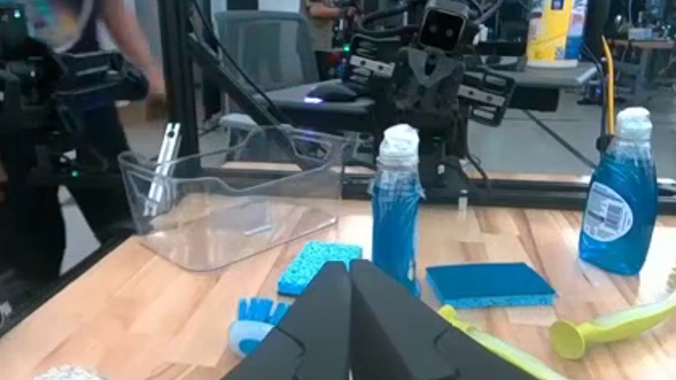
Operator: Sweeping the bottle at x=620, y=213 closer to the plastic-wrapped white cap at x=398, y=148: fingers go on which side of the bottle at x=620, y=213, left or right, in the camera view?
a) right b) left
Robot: a
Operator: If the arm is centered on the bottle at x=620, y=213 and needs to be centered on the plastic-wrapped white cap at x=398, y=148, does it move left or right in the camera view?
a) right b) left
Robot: b
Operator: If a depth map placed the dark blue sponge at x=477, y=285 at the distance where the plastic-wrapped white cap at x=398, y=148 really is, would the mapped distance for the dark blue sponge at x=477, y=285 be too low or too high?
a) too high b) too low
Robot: b
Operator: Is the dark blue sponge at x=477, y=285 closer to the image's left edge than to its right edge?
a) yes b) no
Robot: b
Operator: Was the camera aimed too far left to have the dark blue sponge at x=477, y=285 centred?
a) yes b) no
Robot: a
